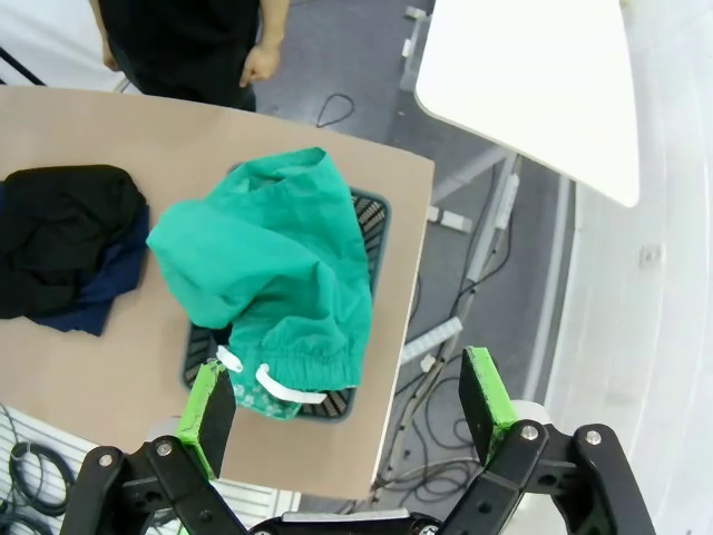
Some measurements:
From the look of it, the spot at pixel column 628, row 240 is 132 cm from the camera.
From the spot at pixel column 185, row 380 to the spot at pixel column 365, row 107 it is 147 cm.
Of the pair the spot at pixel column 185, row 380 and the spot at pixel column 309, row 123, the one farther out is the spot at pixel column 309, row 123.
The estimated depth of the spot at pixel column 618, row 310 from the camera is 130 cm.
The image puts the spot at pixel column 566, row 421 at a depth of 141 cm.
